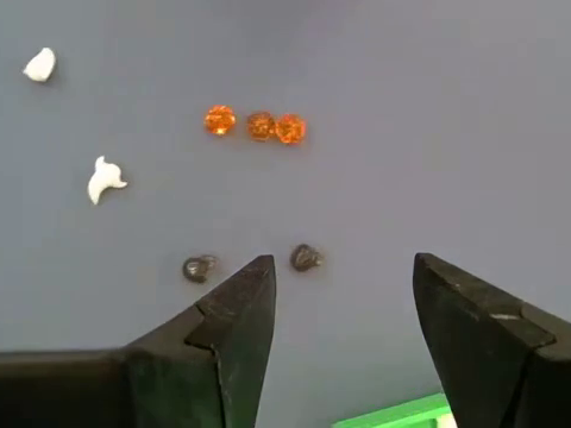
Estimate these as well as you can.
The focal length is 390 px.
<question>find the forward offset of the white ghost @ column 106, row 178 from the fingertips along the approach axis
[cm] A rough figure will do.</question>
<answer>18 centimetres</answer>
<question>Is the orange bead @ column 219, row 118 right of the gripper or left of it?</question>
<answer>Left</answer>
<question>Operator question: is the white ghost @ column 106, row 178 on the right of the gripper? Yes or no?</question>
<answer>No</answer>
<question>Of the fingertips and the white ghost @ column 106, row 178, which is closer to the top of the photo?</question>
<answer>The white ghost @ column 106, row 178</answer>
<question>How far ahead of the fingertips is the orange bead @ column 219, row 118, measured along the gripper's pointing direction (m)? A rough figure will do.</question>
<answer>0.21 metres</answer>
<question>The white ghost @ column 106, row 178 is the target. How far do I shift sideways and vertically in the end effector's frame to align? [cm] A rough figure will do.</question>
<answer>Left by 16 centimetres; down by 2 centimetres</answer>
